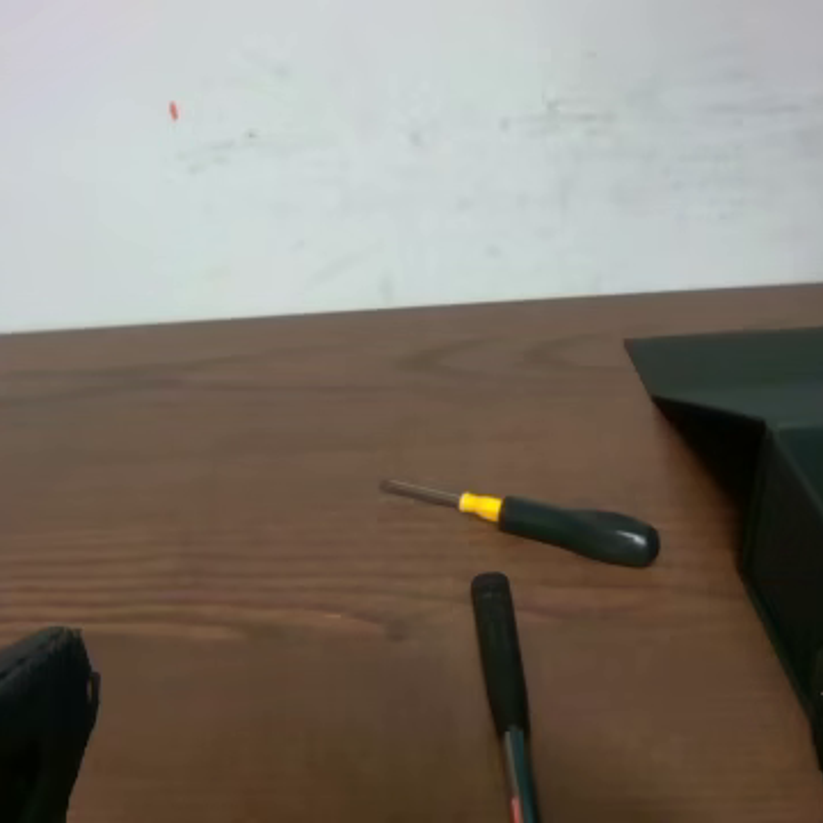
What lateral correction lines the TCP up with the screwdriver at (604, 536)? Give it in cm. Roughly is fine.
7 right
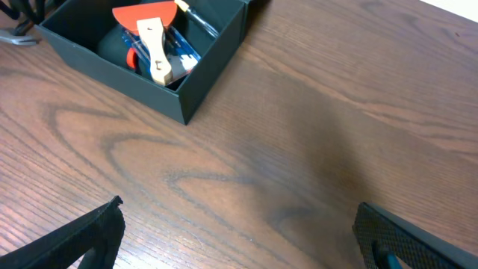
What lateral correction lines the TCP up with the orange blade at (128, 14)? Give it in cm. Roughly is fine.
16 left
